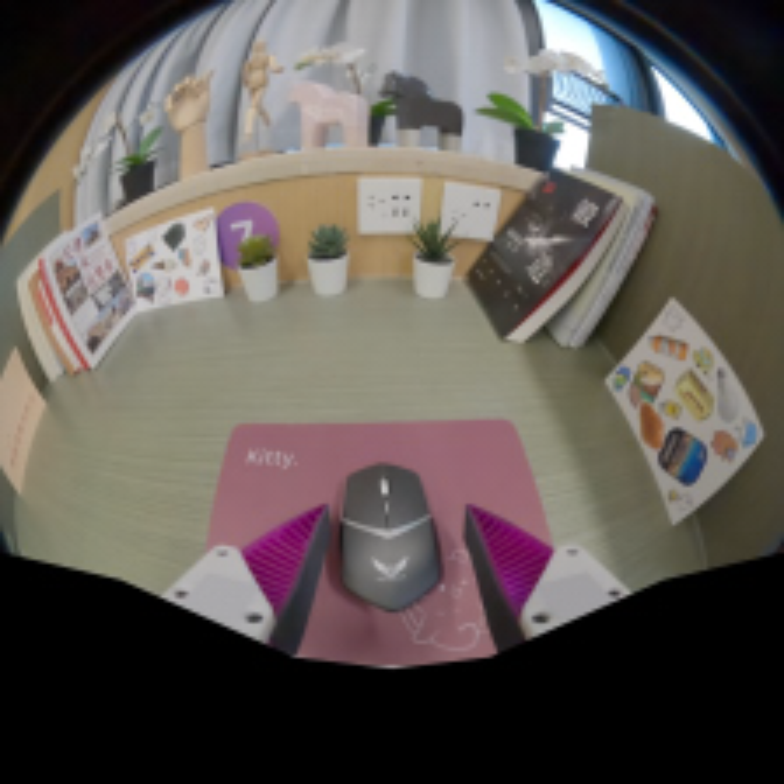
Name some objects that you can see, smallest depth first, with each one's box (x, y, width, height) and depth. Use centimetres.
black computer mouse: [340, 466, 101, 146], 17.2 cm
pink mouse pad: [206, 420, 344, 245], 22.6 cm
black book: [466, 172, 160, 171], 29.6 cm
sticker sheet: [126, 210, 98, 102], 37.4 cm
white power outlet: [357, 178, 63, 56], 37.5 cm
small potted succulent: [238, 234, 42, 67], 37.5 cm
small potted succulent: [308, 224, 42, 74], 37.6 cm
white power outlet: [441, 182, 59, 60], 38.9 cm
small potted succulent: [410, 220, 48, 78], 41.0 cm

